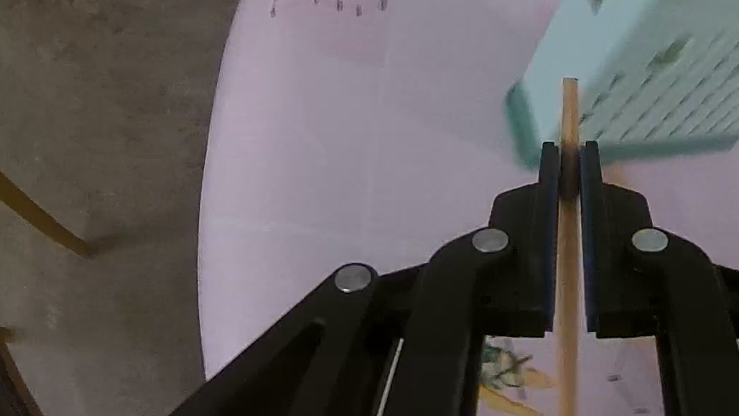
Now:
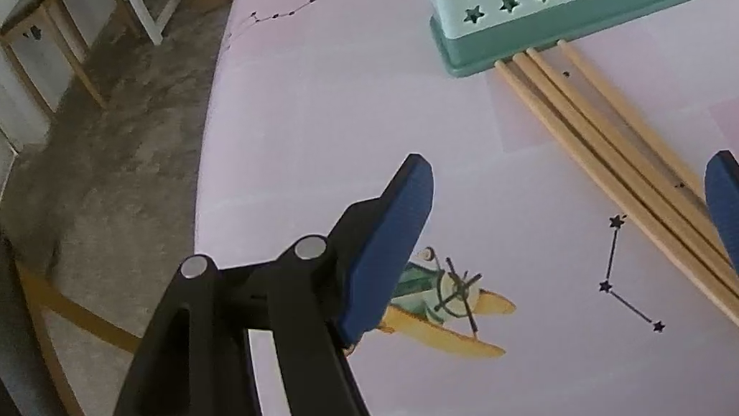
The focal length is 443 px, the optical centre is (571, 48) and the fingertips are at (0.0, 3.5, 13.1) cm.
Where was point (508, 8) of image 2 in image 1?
[597, 135]
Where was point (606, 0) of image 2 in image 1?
[659, 145]
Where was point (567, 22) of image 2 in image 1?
[628, 152]
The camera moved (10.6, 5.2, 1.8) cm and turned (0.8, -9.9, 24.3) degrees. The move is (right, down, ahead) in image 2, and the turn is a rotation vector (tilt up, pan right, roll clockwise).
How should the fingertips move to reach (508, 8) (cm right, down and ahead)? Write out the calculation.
In image 1: (597, 135)
Lens distortion: small
Without the rotation = (597, 135) rotated by (-0.8, 9.9, -24.3) degrees = (710, 109)
Shift in x = 710 - 508 = 202 px
Pixels from centre = 710 - 571 = 139 px
Depth = (focal length · move right - pixels from centre · move ahead) / shift = (443 · 10.6 - 139 · 1.8) / 202 = (4695.8 - 250.2) / 202 = 4445.6 / 202 = 22.0 cm
Right of the camera = (x - centre x) · depth / focal length = (508 - 571) · 22.0 / 443 = -3.1 cm
Down from the camera = (y - centre y) · depth / focal length = (8 - 48) · 22.0 / 443 = -2.0 cm
From the fingertips = (right, down, depth) - fingertips = (-3.1, -2.0, 22.0) - (0.0, 3.5, 13.1) = (-3.1, -5.5, 8.9) cm
Between the fingers? no
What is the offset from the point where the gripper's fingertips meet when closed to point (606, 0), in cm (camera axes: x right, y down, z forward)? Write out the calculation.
In image 1: (659, 145)
Lens distortion: small
Without the rotation = (659, 145) rotated by (-0.8, 9.9, -24.3) degrees = (777, 93)
Shift in x = 777 - 606 = 171 px
Pixels from centre = 777 - 571 = 206 px
Depth = (focal length · move right - pixels from centre · move ahead) / shift = (443 · 10.6 - 206 · 1.8) / 171 = (4695.8 - 370.8) / 171 = 4325 / 171 = 25.3 cm
Right of the camera = (x - centre x) · depth / focal length = (606 - 571) · 25.3 / 443 = 2.0 cm
Down from the camera = (y - centre y) · depth / focal length = (0 - 48) · 25.3 / 443 = -2.7 cm
From the fingertips = (right, down, depth) - fingertips = (2.0, -2.7, 25.3) - (0.0, 3.5, 13.1) = (2.0, -6.2, 12.2) cm
Between the fingers? no
